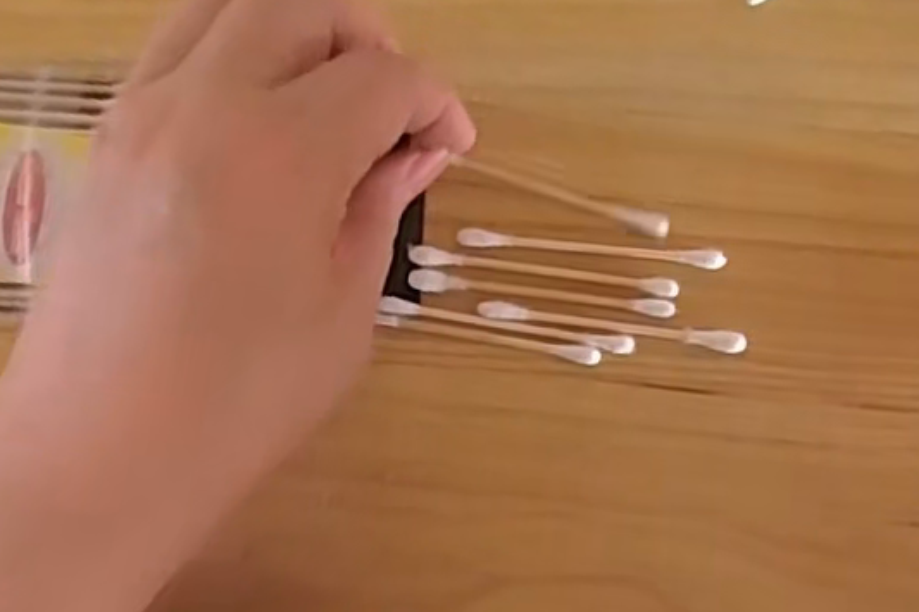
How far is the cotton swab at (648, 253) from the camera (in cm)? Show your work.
Endpoints: (455, 236), (727, 261)
Real size ≈ 7.5 cm
Apparent size = √((727 - 455)² + (261 - 236)²) = 273 px
Focal length ≈ 1090 px
Distance = focal length · real size / apparent size = 1090 · 7.5 / 273 = 29.9 cm
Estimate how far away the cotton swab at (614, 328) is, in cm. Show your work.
Endpoints: (478, 310), (748, 346)
Real size ≈ 7.4 cm
Apparent size = √((748 - 478)² + (346 - 310)²) = 272 px
Distance = focal length · real size / apparent size = 1090 · 7.4 / 272 = 29.7 cm
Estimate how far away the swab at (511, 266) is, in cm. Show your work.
Endpoints: (410, 254), (679, 288)
Real size ≈ 7.3 cm
Apparent size = √((679 - 410)² + (288 - 254)²) = 271 px
Distance = focal length · real size / apparent size = 1090 · 7.3 / 271 = 29.4 cm
